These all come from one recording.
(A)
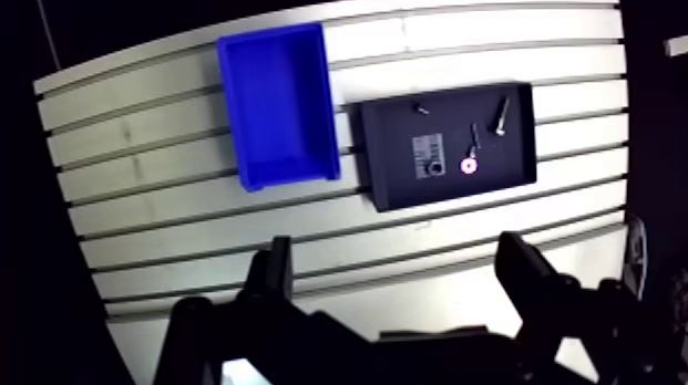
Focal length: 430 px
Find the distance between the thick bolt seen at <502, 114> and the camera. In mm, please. Roughly 485 mm.
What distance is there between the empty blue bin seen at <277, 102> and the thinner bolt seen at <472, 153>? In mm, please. Roughly 238 mm.
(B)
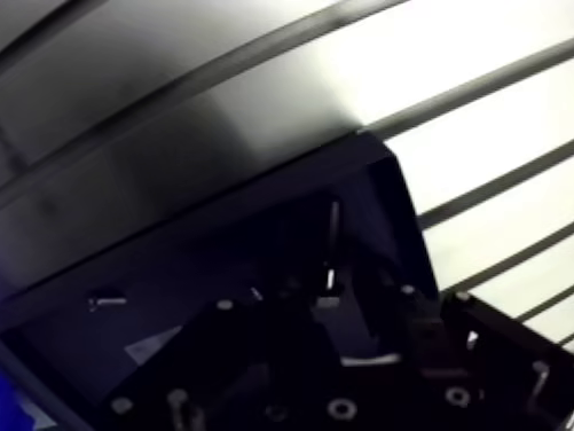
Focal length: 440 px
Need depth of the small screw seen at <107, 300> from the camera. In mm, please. Roughly 186 mm.
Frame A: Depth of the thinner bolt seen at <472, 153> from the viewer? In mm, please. Roughly 499 mm.
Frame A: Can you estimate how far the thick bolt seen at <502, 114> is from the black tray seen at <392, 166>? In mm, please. Roughly 150 mm.
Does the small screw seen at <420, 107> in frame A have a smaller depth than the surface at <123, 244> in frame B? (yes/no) No.
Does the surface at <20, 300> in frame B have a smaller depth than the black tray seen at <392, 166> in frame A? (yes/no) Yes.
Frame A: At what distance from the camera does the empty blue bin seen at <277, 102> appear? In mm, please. Roughly 468 mm.
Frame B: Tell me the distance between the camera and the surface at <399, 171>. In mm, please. Roughly 154 mm.
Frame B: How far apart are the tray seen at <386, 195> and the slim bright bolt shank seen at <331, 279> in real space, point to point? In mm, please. Roughly 43 mm.
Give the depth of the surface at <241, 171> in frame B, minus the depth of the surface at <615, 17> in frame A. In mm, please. -294 mm.
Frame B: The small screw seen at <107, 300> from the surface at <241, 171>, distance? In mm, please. Roughly 85 mm.
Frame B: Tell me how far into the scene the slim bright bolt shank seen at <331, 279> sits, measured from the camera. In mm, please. Roughly 189 mm.
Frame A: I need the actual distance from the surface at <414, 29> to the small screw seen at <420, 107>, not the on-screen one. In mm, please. Roughly 92 mm.
